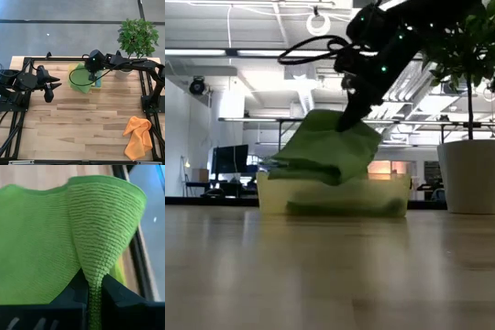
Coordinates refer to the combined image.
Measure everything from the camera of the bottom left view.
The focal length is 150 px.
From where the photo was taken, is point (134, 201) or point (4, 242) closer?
point (134, 201)

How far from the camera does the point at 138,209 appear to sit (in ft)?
0.328

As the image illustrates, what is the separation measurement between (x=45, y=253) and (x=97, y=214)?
75 mm

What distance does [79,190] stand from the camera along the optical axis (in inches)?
4.01

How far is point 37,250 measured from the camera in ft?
0.496

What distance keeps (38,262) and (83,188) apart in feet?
0.280

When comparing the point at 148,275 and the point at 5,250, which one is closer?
the point at 5,250

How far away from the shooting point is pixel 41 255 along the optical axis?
14.8 centimetres

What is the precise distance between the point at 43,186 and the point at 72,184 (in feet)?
0.694

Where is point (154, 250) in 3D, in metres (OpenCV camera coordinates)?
(0.724, 0.026, 1.525)

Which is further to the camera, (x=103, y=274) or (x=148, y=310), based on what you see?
(x=103, y=274)

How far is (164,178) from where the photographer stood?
5.963 feet

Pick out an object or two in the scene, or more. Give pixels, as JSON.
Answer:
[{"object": "green towel", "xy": [42, 243]}]

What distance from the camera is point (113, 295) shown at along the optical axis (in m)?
0.064

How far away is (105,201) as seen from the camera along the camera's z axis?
0.094m

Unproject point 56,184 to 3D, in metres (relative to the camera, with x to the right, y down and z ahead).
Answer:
(-0.054, -0.128, 0.300)

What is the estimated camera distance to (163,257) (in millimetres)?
1529

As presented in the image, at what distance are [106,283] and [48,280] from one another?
0.251 feet
